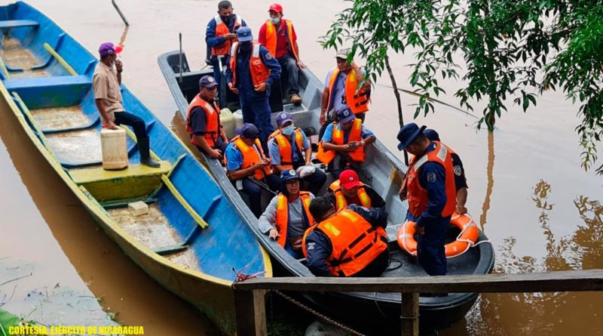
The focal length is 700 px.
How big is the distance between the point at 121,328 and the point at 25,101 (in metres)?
4.93

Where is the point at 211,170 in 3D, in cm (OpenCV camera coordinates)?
(-94, 2, 734)

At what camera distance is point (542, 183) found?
9.48m

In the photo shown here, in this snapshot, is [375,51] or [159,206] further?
[159,206]

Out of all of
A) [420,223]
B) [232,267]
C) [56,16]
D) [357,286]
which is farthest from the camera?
[56,16]

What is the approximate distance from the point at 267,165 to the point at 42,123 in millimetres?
4189

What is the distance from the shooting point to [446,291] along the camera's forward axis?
11.0 ft

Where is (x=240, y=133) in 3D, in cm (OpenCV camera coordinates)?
(-63, -35, 717)

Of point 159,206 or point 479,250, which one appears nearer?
point 479,250

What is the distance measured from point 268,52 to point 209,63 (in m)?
1.86

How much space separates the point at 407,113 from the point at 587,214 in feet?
12.3

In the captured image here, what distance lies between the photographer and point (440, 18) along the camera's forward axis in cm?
545

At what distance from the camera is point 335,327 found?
5.76m

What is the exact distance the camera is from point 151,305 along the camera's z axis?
674 centimetres

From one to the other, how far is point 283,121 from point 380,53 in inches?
84.4

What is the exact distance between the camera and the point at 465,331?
6449 mm

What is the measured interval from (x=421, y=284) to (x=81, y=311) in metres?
4.17

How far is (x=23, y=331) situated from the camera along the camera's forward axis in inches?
222

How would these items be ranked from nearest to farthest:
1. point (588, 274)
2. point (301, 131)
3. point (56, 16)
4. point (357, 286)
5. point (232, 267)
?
point (588, 274)
point (357, 286)
point (232, 267)
point (301, 131)
point (56, 16)

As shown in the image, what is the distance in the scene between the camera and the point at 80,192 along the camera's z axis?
7020 millimetres

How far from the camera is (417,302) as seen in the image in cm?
371

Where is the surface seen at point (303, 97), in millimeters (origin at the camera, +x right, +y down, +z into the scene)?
(27, -992, 9914)

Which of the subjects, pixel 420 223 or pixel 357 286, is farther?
pixel 420 223
